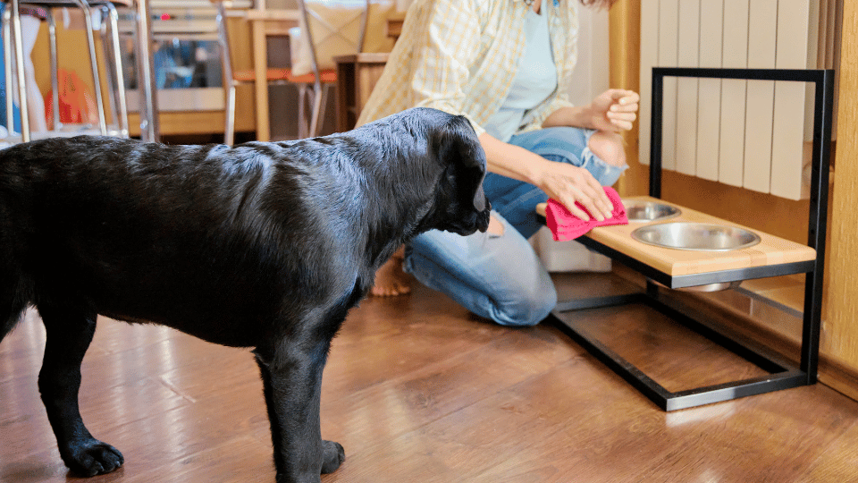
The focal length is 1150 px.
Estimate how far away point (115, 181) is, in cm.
142.0
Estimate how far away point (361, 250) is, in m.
1.462
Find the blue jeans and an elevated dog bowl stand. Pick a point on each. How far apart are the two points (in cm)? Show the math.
Blue jeans: pixel (508, 254), depth ≈ 213.6 cm
Elevated dog bowl stand: pixel (719, 263), depth ≈ 175.1 cm
Difference in the image plane ≈ 29.3 cm
Depth difference = 213.6 - 175.1 = 38.5 cm
Straight-line distance = √(difference in the image plane² + depth difference²) = √(29.3² + 38.5²) = 48.4 cm
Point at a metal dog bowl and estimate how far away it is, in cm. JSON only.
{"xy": [696, 236], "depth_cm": 198.0}
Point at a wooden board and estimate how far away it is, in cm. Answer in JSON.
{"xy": [699, 258], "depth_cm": 175.4}
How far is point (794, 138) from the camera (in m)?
1.903
